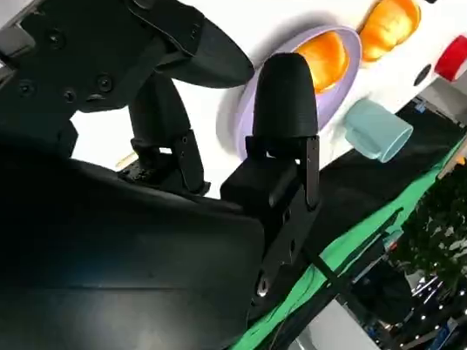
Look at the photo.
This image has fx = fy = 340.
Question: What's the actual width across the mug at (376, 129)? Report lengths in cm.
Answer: A grasp on the mug at (376, 129) requires a jaw opening of about 11.6 cm.

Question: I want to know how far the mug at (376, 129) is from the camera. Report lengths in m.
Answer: The z-distance from the camera to the mug at (376, 129) is 0.565 m.

